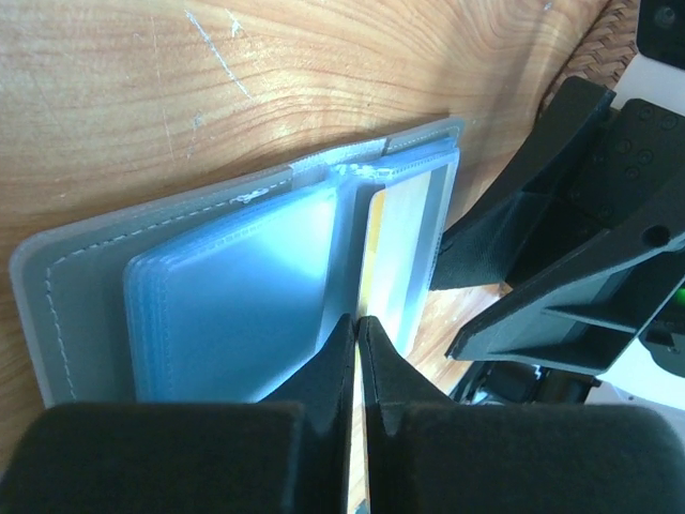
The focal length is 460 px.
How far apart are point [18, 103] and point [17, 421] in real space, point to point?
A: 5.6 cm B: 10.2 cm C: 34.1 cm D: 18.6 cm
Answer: A
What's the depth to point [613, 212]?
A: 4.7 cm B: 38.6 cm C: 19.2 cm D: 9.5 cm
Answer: C
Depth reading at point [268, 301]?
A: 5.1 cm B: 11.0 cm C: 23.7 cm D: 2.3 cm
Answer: B
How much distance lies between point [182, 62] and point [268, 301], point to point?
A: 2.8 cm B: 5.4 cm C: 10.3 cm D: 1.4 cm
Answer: B
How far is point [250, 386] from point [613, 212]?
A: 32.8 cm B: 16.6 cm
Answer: B
